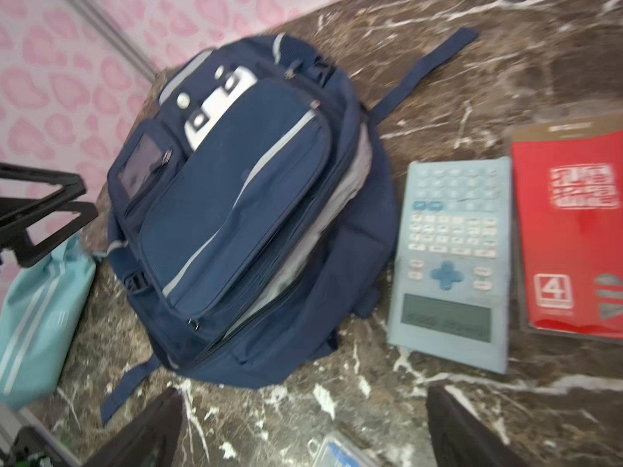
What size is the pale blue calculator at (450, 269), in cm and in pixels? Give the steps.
Actual size ≈ 15.9 cm
Endpoints: (447, 358), (454, 161)
Size in the image = √((454 - 447)² + (358 - 161)²) = 197 px
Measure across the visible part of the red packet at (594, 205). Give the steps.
Actual size ≈ 16.6 cm
Endpoints: (589, 118), (602, 337)
Size in the image = √((602 - 589)² + (337 - 118)²) = 219 px
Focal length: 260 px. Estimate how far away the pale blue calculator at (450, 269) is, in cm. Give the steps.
Distance = focal length · actual size / size in the image = 260 · 15.9 / 197 = 21.0 cm
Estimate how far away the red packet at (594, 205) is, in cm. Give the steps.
Distance = focal length · actual size / size in the image = 260 · 16.6 / 219 = 19.7 cm
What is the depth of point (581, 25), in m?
0.251
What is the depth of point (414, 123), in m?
0.292
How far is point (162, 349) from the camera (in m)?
0.279
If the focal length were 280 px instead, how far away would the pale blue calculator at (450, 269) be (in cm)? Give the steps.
Distance = focal length · actual size / size in the image = 280 · 15.9 / 197 = 22.6 cm
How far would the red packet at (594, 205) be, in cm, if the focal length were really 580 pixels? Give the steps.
Distance = focal length · actual size / size in the image = 580 · 16.6 / 219 = 44.0 cm
